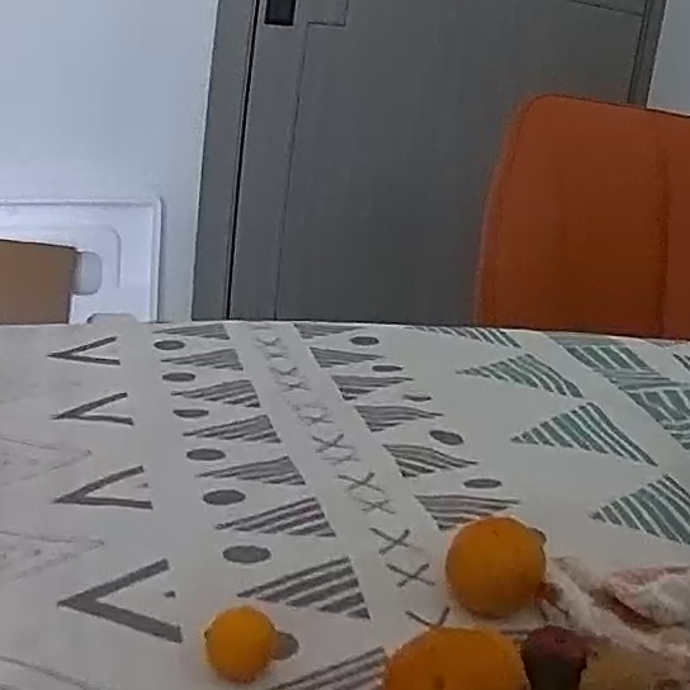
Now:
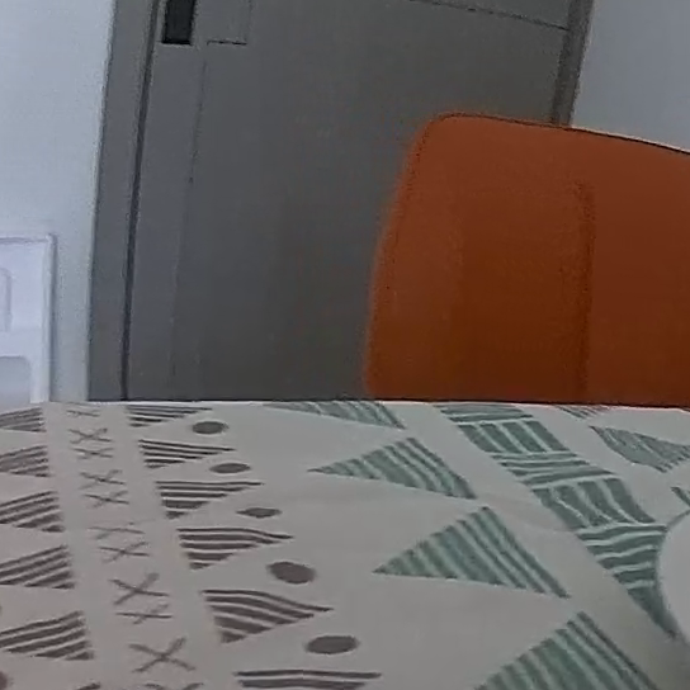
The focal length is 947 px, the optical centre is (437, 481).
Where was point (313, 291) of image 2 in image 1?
[405, 256]
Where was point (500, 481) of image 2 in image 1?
[600, 386]
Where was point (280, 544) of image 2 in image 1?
[434, 419]
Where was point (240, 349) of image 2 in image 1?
[335, 310]
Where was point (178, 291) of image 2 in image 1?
[278, 254]
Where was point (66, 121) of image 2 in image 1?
[175, 94]
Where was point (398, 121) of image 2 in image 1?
[486, 99]
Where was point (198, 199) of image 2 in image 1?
[298, 169]
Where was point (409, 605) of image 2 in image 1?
[537, 462]
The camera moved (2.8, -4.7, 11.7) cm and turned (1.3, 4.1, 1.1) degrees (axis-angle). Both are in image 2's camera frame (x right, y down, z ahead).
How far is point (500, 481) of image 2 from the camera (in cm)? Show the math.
Match in image 1: (600, 386)
Lens distortion: small
With the camera's turn undone = (600, 386) rotated by (-1.3, -4.1, -1.1) degrees = (529, 406)
Shift in y = 406 - 481 = -75 px
Pixels from centre = 406 - 481 = -75 px
Depth = (focal length · move down - pixels from centre · move ahead) / shift = (947 · (-4.7) - (-75) · 11.7) / (-75) = (-4450.9 - (-877.5)) / (-75) = -3573.4 / (-75) = 47.6 cm
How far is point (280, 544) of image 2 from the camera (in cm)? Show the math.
Match in image 1: (434, 419)
Lens distortion: small
With the camera's turn undone = (434, 419) rotated by (-1.3, -4.1, -1.1) degrees = (365, 441)
Shift in y = 441 - 544 = -103 px
Pixels from centre = 441 - 481 = -40 px
Depth = (focal length · move down - pixels from centre · move ahead) / shift = (947 · (-4.7) - (-40) · 11.7) / (-103) = (-4450.9 - (-468)) / (-103) = -3982.9 / (-103) = 38.7 cm
